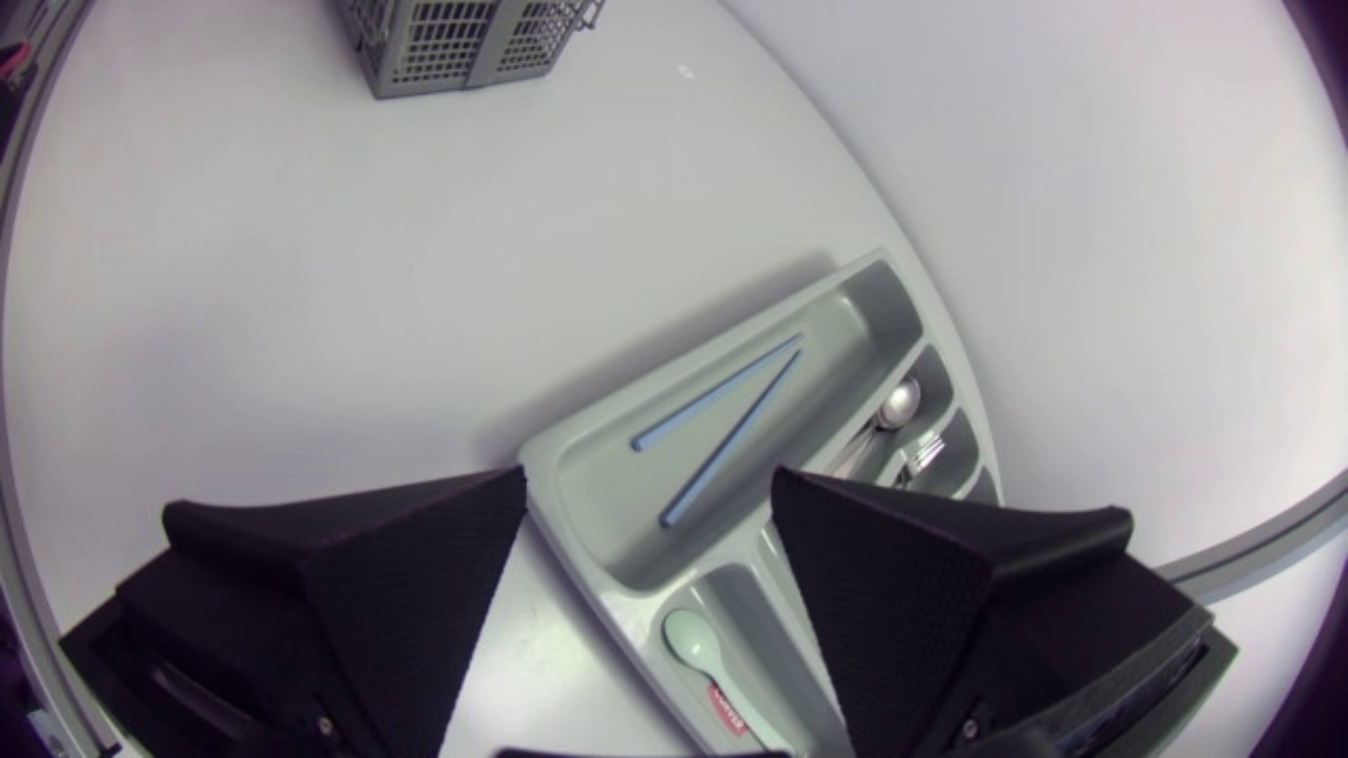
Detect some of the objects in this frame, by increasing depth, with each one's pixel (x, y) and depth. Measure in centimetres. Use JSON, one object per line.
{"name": "gray plastic basket", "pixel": [403, 47], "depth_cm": 20.8}
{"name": "metal spoon", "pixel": [687, 634], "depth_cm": 21.2}
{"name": "gray cutlery tray", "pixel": [597, 500], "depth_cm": 22.4}
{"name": "metal spoon", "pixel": [902, 403], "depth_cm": 36.8}
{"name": "metal fork", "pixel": [921, 451], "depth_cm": 37.4}

